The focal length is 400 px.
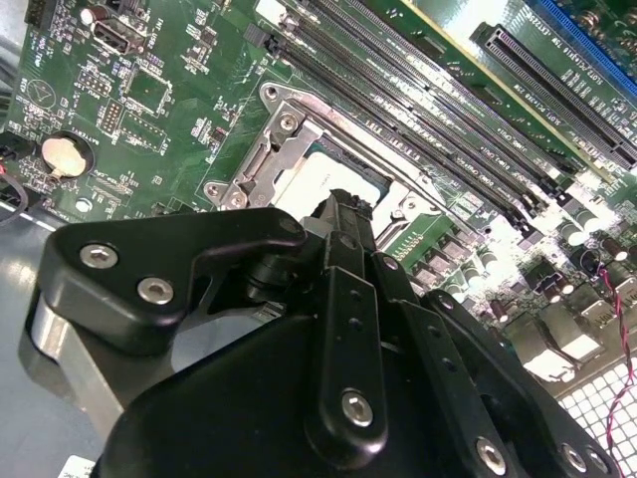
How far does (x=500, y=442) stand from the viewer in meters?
0.07

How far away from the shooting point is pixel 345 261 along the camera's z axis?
11.0 centimetres

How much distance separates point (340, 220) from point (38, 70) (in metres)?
0.15

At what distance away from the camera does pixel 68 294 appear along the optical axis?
6.5 centimetres

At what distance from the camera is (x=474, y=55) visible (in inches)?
6.22

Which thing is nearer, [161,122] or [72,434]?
[72,434]

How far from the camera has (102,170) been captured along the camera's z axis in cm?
19.2

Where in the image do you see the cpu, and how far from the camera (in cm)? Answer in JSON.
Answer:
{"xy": [324, 179], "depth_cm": 18.1}

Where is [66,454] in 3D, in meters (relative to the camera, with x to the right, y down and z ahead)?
(-0.090, 0.078, 0.140)

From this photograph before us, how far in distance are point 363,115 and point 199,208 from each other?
9.3 cm

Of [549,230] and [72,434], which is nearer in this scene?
[72,434]

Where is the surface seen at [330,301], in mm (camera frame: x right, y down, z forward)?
(3, 14, 86)

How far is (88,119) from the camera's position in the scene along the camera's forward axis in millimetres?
179

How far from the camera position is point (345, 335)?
3.06 inches

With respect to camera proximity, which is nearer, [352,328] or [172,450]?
[172,450]

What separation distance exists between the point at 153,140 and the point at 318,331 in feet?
0.47

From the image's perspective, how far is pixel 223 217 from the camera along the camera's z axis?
10.0 cm

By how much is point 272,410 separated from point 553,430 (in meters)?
0.06
